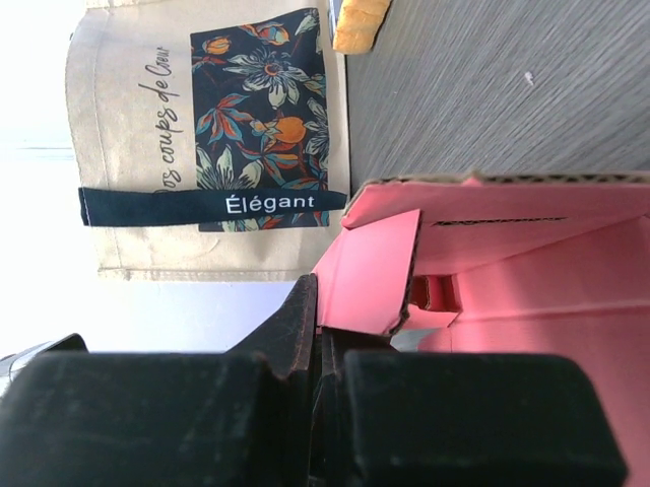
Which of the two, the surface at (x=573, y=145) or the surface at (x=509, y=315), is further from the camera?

The surface at (x=509, y=315)

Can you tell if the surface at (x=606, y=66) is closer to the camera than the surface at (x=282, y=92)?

Yes

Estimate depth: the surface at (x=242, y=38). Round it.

40 cm

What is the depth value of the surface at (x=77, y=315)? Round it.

74 cm

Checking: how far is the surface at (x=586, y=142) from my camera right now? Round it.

12 cm

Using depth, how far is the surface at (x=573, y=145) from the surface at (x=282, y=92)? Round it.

31 cm

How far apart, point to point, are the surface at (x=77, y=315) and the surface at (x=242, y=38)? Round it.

61 cm

